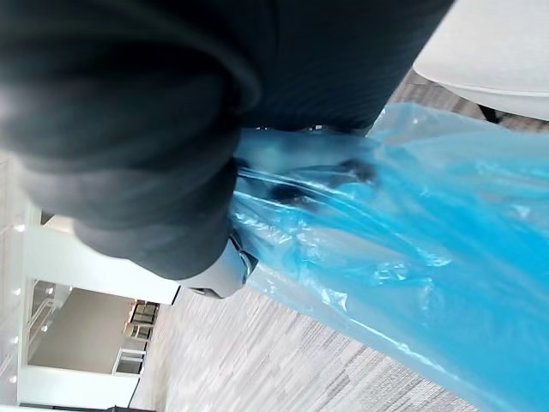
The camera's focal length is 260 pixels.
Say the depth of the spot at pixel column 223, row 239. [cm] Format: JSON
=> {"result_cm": 9}
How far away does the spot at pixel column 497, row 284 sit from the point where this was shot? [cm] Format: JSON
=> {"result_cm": 11}
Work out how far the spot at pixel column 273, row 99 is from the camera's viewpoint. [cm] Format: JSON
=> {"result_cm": 6}
